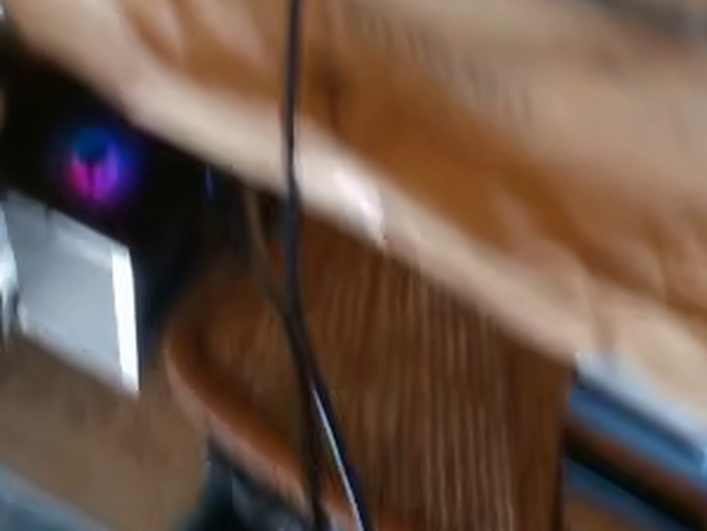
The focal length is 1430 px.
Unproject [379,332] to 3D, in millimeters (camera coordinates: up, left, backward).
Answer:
(-77, -30, -1642)

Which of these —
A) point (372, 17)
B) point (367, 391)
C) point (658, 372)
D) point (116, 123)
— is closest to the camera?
point (372, 17)

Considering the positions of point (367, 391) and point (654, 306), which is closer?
point (654, 306)

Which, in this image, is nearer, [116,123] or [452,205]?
[452,205]

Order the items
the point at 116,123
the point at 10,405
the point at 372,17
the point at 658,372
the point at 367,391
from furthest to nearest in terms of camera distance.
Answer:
the point at 10,405
the point at 116,123
the point at 367,391
the point at 658,372
the point at 372,17

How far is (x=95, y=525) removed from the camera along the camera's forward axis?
2811mm

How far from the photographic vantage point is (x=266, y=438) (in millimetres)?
1537

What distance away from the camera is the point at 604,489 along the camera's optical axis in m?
2.67

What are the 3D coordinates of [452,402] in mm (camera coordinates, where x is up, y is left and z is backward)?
(-156, -112, -1625)

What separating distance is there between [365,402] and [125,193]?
1.857ft

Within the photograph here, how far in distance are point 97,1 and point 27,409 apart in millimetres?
2280

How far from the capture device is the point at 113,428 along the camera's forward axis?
2840mm

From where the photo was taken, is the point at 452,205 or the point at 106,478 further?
the point at 106,478

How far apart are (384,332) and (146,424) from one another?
4.281ft

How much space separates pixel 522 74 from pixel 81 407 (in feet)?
7.83

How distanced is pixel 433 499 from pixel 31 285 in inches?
34.79

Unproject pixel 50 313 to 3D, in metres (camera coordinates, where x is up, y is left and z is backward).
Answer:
(-0.074, 0.472, -2.264)

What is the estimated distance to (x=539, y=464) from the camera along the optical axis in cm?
164.4

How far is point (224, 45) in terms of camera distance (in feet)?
2.06

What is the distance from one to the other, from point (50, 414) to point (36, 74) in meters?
0.99

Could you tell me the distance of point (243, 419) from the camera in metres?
1.55

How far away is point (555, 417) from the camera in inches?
66.21

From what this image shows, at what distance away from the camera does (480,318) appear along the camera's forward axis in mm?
1674
